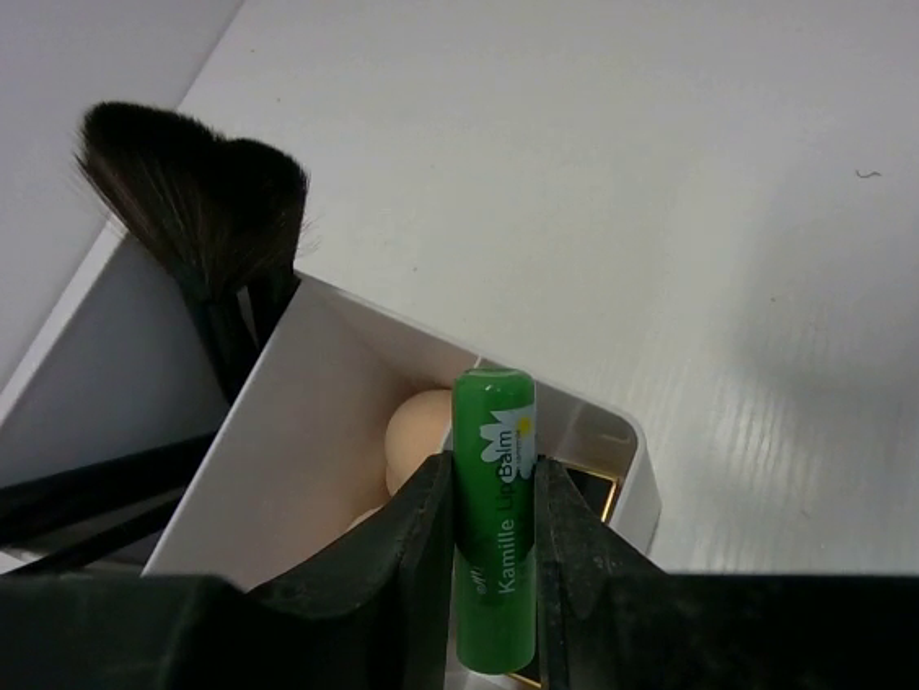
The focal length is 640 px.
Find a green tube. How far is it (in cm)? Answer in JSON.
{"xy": [494, 400], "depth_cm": 13.0}
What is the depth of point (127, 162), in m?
0.145
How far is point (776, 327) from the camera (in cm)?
25.5
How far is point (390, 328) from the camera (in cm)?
19.1
